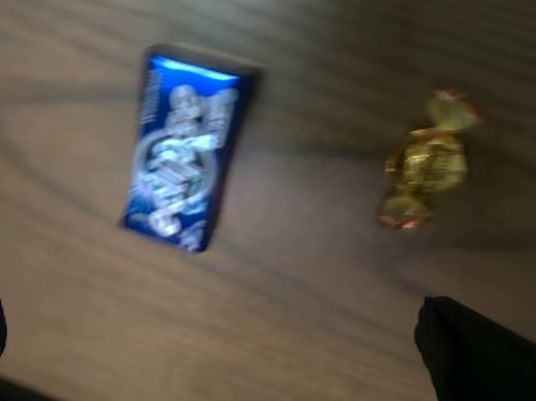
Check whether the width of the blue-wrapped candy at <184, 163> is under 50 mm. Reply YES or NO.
YES

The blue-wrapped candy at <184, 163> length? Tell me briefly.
I'd say 79 mm.

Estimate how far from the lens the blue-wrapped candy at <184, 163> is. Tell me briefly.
It's roughly 173 mm from the lens.

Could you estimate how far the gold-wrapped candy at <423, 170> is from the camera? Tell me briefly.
156 mm or so.

